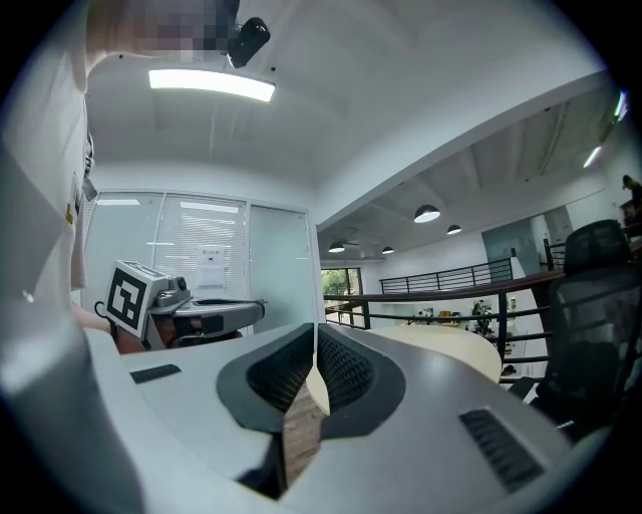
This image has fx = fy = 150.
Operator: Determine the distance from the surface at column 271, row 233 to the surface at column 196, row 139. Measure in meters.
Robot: 2.04 m
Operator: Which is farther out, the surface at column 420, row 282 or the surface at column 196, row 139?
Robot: The surface at column 420, row 282
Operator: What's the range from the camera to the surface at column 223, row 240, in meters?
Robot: 1.71 m
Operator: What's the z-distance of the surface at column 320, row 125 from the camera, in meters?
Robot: 2.11 m
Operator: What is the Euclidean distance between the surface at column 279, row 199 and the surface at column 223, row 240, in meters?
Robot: 1.06 m
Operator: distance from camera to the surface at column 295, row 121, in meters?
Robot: 1.99 m
